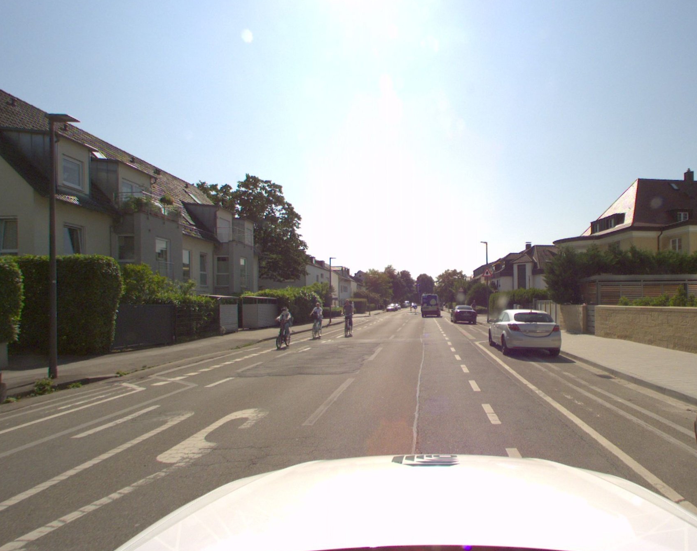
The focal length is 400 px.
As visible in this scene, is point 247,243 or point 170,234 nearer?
point 170,234

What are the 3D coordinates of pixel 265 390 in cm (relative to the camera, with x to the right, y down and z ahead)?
(-142, 204, 743)

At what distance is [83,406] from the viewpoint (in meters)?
7.15

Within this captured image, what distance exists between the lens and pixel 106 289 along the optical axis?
14772 millimetres

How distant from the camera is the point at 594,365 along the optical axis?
900 cm

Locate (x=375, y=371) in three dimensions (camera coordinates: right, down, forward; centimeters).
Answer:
(65, 213, 884)

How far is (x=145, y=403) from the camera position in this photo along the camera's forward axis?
23.3 feet

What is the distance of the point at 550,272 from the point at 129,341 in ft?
63.6

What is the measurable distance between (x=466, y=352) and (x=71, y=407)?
30.3 feet

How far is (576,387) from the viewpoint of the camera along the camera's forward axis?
668 cm

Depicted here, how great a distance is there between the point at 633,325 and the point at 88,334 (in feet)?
59.7

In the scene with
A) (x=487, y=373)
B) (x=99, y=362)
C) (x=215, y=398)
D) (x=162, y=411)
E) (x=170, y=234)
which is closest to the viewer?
(x=162, y=411)

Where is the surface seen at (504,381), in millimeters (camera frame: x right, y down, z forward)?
(3029, 2015, 7183)

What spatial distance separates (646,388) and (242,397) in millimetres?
7313

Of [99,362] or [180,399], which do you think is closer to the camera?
[180,399]

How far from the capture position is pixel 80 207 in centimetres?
2093

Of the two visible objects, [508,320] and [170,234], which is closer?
[508,320]

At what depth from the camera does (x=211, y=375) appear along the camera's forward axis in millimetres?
9852

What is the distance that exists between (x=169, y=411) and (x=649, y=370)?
9.14 m

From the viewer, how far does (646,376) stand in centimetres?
696

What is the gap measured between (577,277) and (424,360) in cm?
1359

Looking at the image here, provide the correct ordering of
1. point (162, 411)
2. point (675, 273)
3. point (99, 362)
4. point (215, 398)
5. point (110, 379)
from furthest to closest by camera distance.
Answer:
point (675, 273)
point (99, 362)
point (110, 379)
point (215, 398)
point (162, 411)

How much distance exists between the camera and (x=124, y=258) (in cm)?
2257
